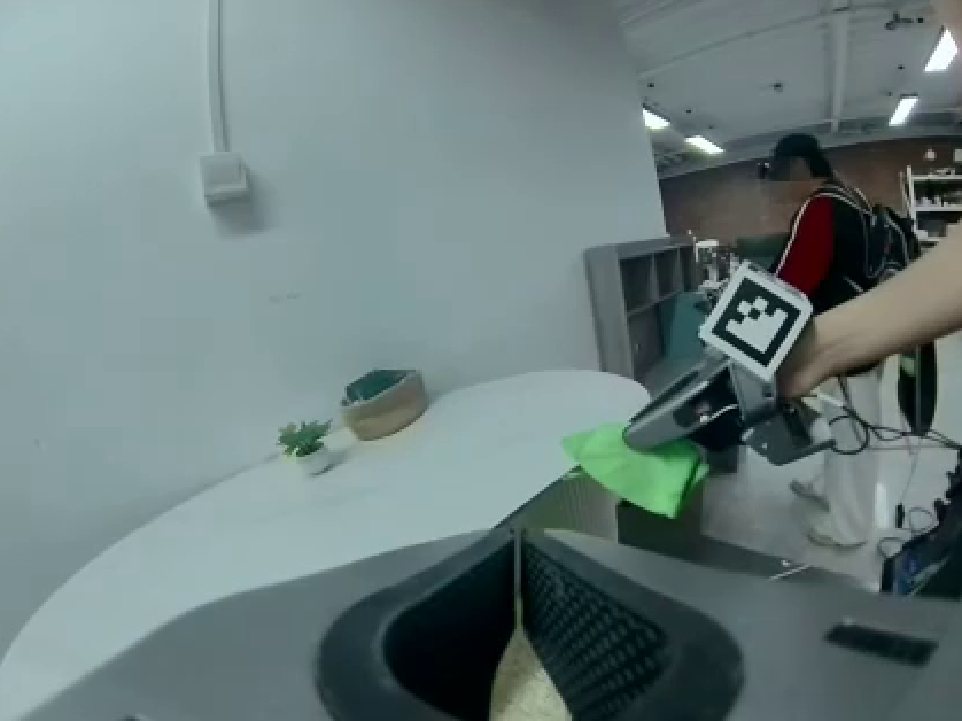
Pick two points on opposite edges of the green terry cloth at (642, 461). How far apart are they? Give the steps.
Actual size ≈ 12.1 cm
Opposite edges: (587, 430), (693, 491)
Apparent size = √((693 − 587)² + (491 − 430)²) = 122 px
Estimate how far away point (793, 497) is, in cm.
137.6
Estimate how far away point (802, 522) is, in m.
1.221
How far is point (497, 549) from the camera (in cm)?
9.4
